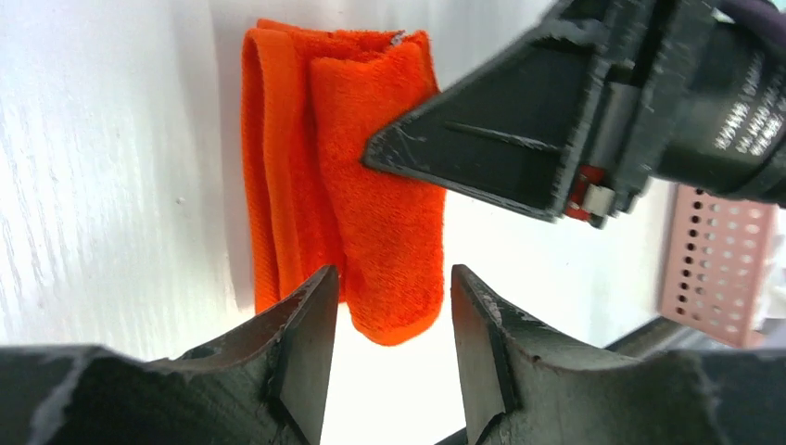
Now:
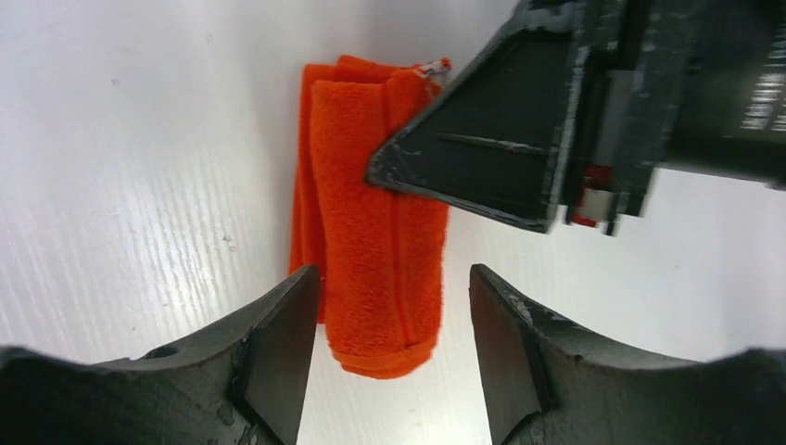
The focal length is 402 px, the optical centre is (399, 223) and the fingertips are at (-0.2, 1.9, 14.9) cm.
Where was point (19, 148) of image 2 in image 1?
out of view
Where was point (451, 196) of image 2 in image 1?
[456, 182]
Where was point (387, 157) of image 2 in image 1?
[389, 140]
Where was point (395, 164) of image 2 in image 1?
[397, 148]
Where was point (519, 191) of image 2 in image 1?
[524, 182]
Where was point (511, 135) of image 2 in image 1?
[521, 131]
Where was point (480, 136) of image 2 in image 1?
[492, 129]
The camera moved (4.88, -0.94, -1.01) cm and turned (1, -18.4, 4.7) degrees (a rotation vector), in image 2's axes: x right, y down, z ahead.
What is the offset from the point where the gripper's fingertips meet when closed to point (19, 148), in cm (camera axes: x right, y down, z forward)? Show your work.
In image 1: out of view, so can't triangulate
Estimated depth ≈ 16.4 cm
Right of the camera ≈ -15.7 cm
Down from the camera ≈ -3.1 cm
From the fingertips = (right, down, depth) - fingertips = (-15.7, -3.1, 16.4) - (-0.2, 1.9, 14.9) = (-15.5, -5.0, 1.5) cm
Between the fingers? no
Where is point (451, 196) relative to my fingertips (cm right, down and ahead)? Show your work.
In image 1: (456, 182)
Lens distortion: small
With the camera's turn undone = (456, 182) rotated by (-1, 18.4, -4.7) degrees = (595, 175)
Parallax in x = 595 - 451 = 144 px
Pixels from centre = 595 - 399 = 196 px
Depth = (focal length × move right - pixels from centre × move ahead) / parallax = (402 × 4.88 - 196 × (-1.01)) / 144 = (1961.76 - (-197.96)) / 144 = 2159.72 / 144 = 15.0 cm
Right of the camera = (x - centre x) × depth / focal length = (451 - 399) × 15.0 / 402 = 1.9 cm
Down from the camera = (y - centre y) × depth / focal length = (196 - 223) × 15.0 / 402 = -1.0 cm
From the fingertips = (right, down, depth) - fingertips = (1.9, -1.0, 15.0) - (-0.2, 1.9, 14.9) = (2.1, -2.9, 0.1) cm
Between the fingers? no
